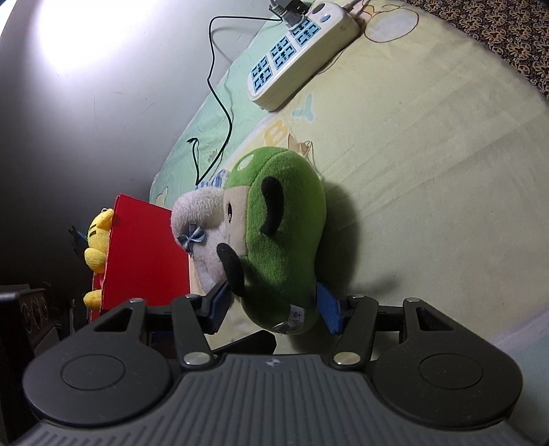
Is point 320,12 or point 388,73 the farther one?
point 320,12

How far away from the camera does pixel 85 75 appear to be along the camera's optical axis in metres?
0.425

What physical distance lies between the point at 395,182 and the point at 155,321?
16.1 cm

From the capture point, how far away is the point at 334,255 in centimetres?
18.3

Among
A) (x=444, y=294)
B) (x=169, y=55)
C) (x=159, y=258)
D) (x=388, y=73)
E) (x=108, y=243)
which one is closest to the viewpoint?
(x=444, y=294)

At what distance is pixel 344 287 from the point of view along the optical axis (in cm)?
16.9

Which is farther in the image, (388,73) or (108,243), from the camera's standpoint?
(108,243)

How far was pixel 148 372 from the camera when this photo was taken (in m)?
0.046

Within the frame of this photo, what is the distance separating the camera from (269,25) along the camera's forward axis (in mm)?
417

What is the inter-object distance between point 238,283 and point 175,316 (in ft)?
0.167

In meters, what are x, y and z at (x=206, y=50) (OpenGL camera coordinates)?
(-0.154, 0.389, -0.474)

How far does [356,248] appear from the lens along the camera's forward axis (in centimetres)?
17.0

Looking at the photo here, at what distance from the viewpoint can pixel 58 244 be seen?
951 millimetres

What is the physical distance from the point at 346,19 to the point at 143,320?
0.304 metres

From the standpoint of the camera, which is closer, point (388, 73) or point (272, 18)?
point (388, 73)

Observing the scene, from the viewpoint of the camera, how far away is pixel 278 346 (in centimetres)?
19.6

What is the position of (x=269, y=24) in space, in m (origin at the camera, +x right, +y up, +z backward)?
(-0.011, 0.413, -0.419)

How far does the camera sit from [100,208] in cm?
82.6

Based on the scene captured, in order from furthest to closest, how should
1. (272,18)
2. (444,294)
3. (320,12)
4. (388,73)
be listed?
(272,18) > (320,12) > (388,73) > (444,294)

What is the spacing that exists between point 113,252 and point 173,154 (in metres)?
0.426

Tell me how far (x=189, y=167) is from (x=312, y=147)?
34.5 centimetres

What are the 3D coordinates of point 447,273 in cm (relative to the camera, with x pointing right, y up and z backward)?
(9.7, -2.9, -11.8)

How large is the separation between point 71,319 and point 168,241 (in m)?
1.324
